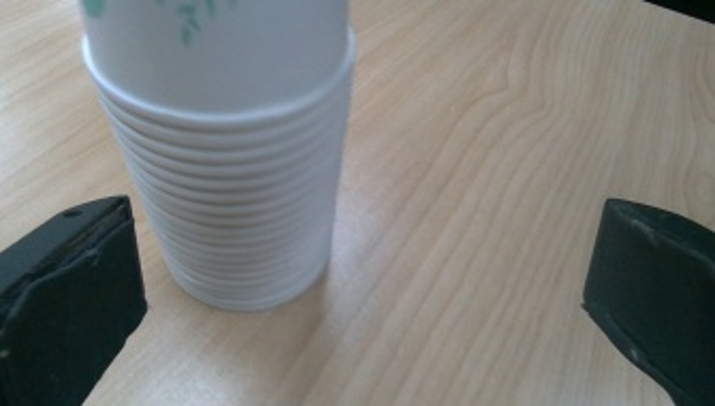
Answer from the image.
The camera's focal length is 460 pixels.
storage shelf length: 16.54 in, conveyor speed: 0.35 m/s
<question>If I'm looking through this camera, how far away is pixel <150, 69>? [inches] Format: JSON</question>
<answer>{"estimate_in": 3.9}</answer>
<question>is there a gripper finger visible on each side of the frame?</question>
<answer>Yes, one on each side.</answer>
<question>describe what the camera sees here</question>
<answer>A stack of white paper cups stands upside down or nested on a light wood-grain surface, with a dark gripper finger at each side of the frame.</answer>
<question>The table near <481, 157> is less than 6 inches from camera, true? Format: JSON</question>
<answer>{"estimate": false}</answer>
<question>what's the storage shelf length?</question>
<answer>The storage shelf is 16.54 in long.</answer>
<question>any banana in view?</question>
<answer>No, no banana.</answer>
